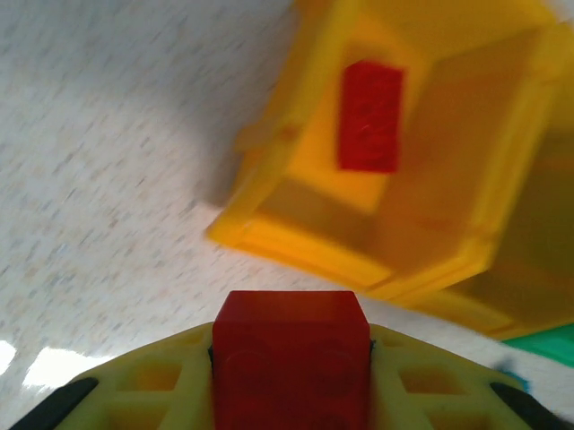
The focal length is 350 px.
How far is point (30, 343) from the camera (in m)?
0.175
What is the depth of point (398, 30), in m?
0.227
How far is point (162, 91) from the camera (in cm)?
18.3
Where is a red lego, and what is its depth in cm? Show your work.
Position in the image: (369, 120)
Edge pixels: (366, 170), (374, 63)
Apparent size = √((374 - 366)² + (170 - 63)²) = 107 px
Actual size ≈ 6.3 cm
Distance = focal length · actual size / apparent size = 350 · 6.3 / 107 = 20.6 cm
